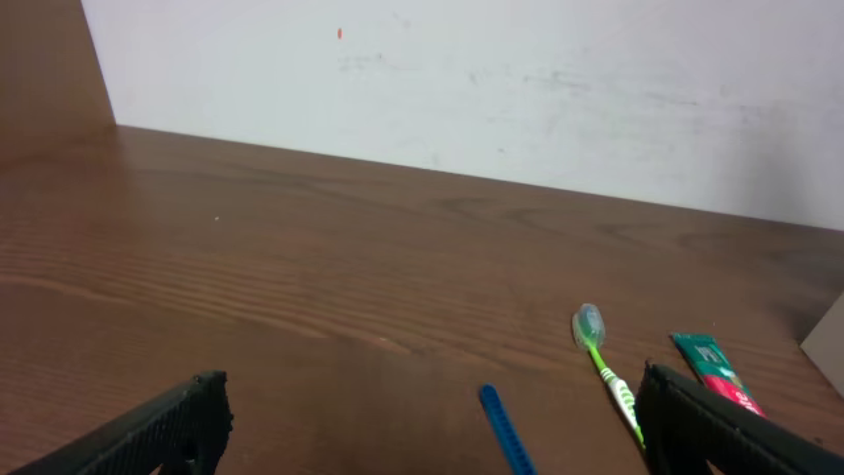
What is the forward (approach-axis) distance from the jaw tips to the toothpaste located at (x=699, y=348)?
Answer: 19.7 centimetres.
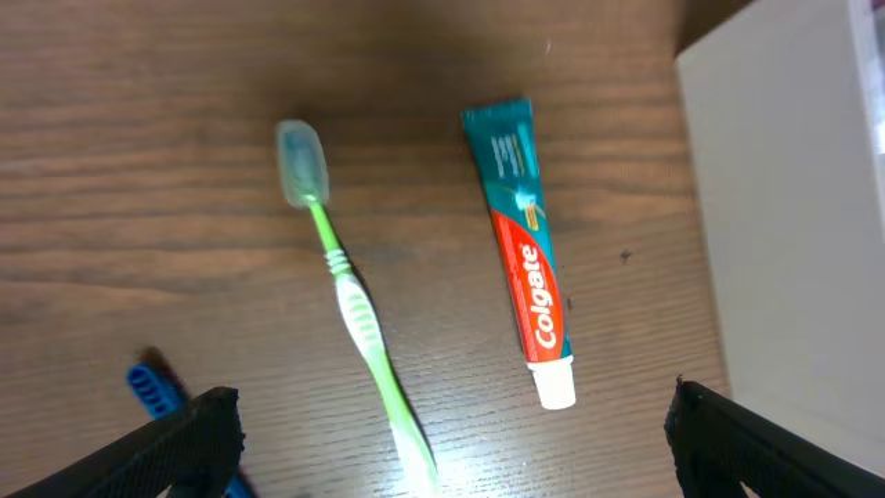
What is the forward (approach-axis) distance from the jaw tips to the toothpaste located at (x=495, y=123)?
Answer: 14.6 centimetres.
